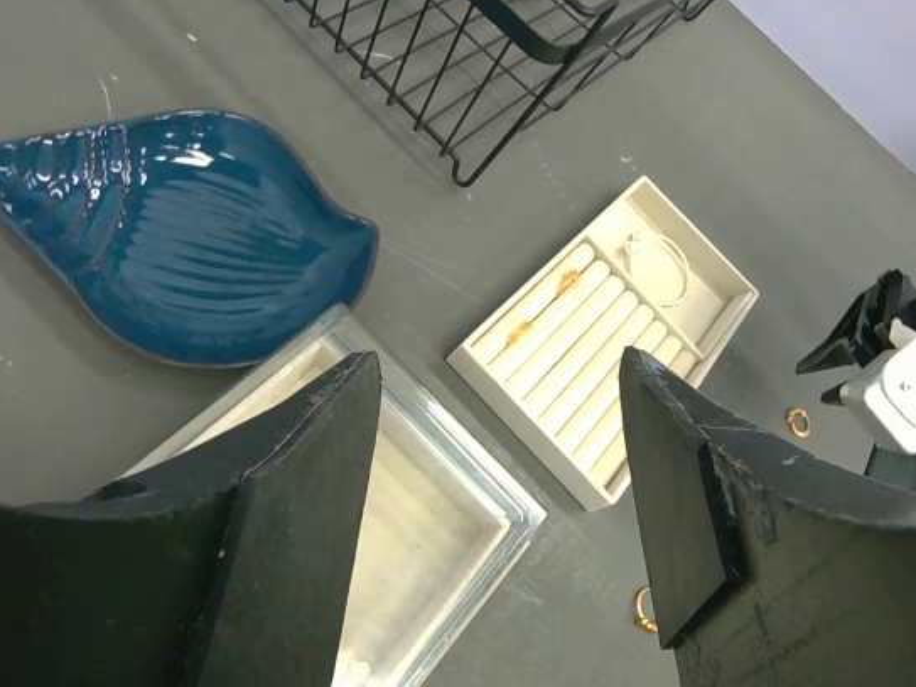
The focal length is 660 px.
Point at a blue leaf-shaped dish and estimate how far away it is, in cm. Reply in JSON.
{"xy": [186, 221], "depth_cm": 38.1}
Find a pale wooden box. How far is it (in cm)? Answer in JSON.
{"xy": [695, 328], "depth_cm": 50.8}
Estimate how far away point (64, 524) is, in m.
0.04
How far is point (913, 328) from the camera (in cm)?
37.6
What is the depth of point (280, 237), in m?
0.40
